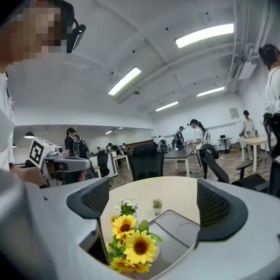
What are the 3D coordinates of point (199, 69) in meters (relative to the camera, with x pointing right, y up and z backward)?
(2.185, 2.708, -2.070)

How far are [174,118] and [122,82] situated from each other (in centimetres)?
423.4

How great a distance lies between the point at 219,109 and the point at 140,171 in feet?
17.170

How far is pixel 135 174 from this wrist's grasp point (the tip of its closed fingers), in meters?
1.166

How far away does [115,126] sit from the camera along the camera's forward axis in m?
4.008

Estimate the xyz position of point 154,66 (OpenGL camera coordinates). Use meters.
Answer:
(0.462, 2.572, -2.269)

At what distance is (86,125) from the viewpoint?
3066 millimetres

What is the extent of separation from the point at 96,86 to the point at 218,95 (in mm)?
6173

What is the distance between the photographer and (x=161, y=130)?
5.943 m

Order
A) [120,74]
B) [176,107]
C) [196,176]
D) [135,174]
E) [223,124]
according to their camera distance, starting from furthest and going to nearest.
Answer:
[176,107] → [223,124] → [120,74] → [196,176] → [135,174]

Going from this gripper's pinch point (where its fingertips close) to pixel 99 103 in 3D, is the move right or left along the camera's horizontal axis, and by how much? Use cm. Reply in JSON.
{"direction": "left", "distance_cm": 188.7}

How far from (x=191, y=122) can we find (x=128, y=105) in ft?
12.612

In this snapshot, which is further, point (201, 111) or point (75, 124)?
point (201, 111)

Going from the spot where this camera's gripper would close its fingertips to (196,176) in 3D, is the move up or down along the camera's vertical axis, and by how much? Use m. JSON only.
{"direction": "down", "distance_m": 1.040}

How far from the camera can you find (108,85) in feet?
9.687

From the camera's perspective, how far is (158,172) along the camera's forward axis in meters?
1.089

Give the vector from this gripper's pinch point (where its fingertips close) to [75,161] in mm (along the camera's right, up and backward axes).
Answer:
(-169, -3, -73)

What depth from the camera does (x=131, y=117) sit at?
4.805 m

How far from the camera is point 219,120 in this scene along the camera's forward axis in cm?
324.0

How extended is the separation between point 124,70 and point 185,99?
3.770 m

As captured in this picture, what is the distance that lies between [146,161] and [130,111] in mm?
4220

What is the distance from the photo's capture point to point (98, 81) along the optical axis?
8.702 feet

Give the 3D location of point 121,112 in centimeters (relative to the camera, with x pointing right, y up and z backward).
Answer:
(-100.9, 149.2, -434.0)

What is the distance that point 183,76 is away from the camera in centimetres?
259.6

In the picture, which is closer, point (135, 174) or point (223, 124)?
point (135, 174)

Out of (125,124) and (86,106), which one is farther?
(125,124)

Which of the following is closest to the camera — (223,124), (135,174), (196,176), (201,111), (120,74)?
(135,174)
